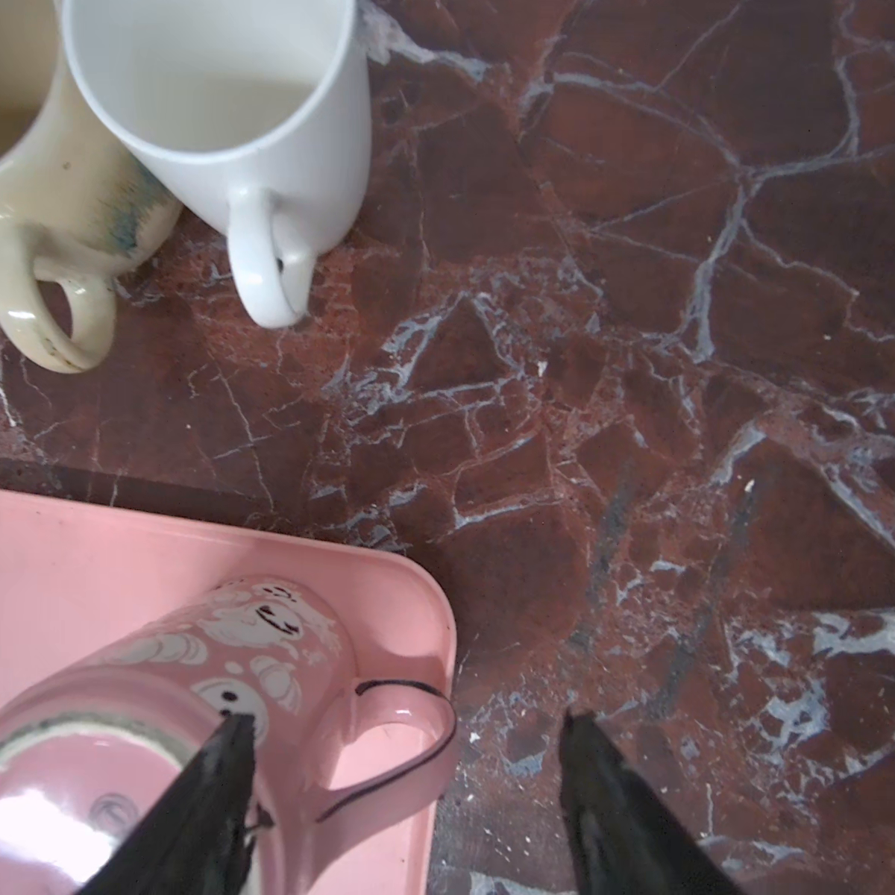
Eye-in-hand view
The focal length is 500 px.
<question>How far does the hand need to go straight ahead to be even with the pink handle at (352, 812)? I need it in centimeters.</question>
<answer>2 cm</answer>
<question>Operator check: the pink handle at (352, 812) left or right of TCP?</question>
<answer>left</answer>
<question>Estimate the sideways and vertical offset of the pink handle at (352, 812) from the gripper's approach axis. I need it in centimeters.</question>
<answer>left 1 cm; down 6 cm</answer>
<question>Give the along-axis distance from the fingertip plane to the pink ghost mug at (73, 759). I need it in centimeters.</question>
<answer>1 cm</answer>
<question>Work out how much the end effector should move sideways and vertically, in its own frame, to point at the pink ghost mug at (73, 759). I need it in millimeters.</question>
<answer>left 76 mm; down 23 mm</answer>
